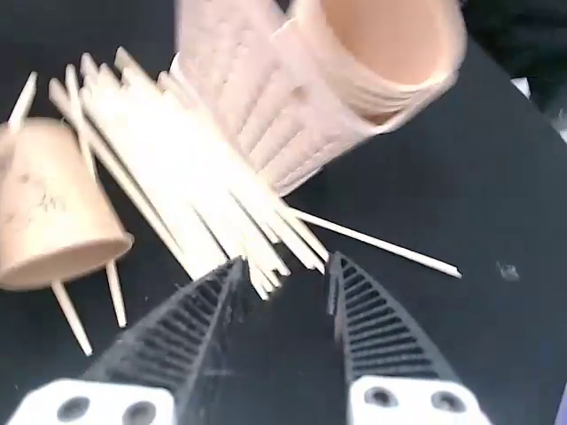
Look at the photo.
In this photo, of point <253, 190> and point <462, 111>, the one closer to the camera is point <253, 190>.
Between point <241, 245> and point <543, 243>, the object deeper in the scene is point <543, 243>.
The segment joining point <462, 111> and point <253, 190> has a length of 22 cm.
The estimated depth of point <15, 353> from the camera is 26 cm.
